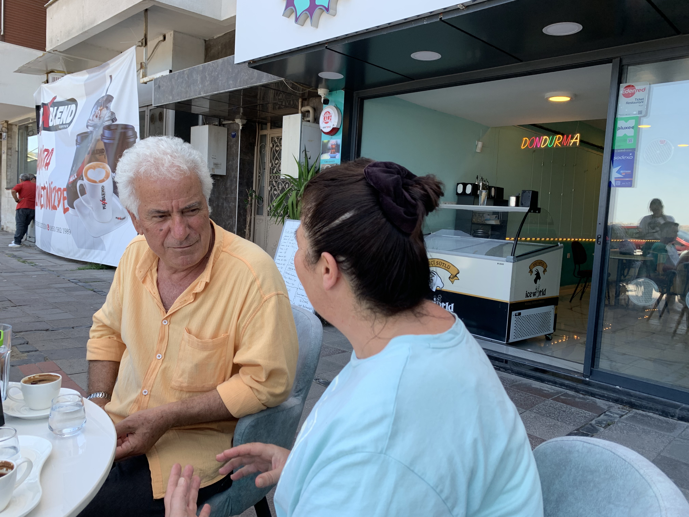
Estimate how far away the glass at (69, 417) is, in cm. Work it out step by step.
Endpoints: (67, 394), (67, 435)
True size ≈ 8.3 cm
Size in the image = 435 - 394 = 41 px
Focal length ≈ 520 px
Distance from the camera = focal length · true size / size in the image = 520 · 8.3 / 41 = 105.3 cm
